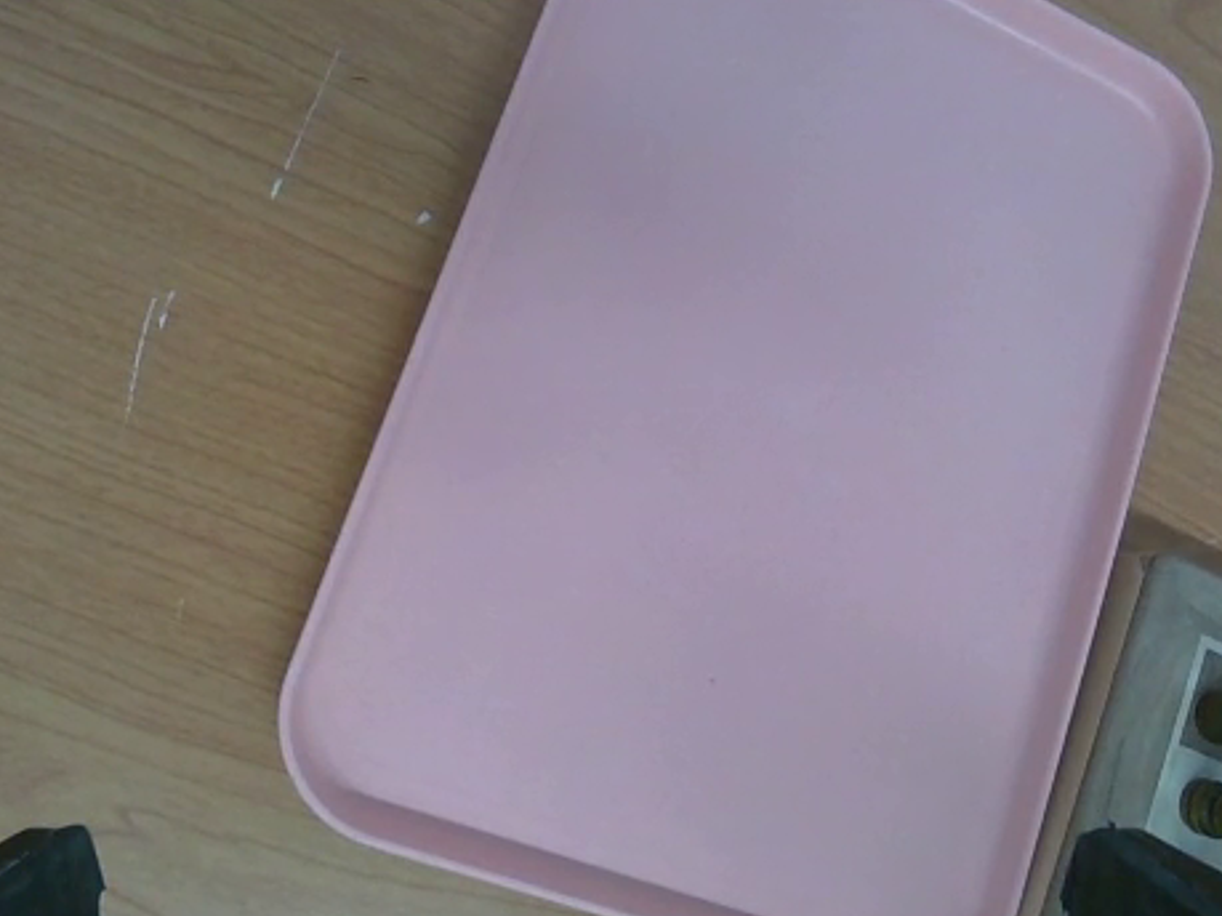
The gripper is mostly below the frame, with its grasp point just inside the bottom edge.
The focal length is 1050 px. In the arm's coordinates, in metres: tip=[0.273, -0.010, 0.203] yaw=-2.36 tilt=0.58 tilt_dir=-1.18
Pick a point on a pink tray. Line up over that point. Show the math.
Pink tray: pixel (696, 645)
Spot straight below the gripper: (411, 716)
Offset right in the image: about 0.081 m
Offset up in the image: about 0.019 m
Image right, in the arm's axes = (cos(yaw), sin(yaw)) = (cos(-2.36), sin(-2.36)) = (-0.710, -0.704)
Image up, in the arm's axes = (-sin(yaw), cos(yaw)) = (0.704, -0.710)
Move = offset right * image right + offset up * image up = 0.081 * (-0.710, -0.704) + 0.019 * (0.704, -0.710) = (-0.044, -0.071) m
Target = tip + move = (0.273, -0.010) + (-0.044, -0.071) = (0.229, -0.081) m
Length of the move = sqrt((-0.044)^2 + (-0.071)^2) = 0.084 m
Lined up before moving (within 0.02 m)? 0.084 >= 0.02, so no
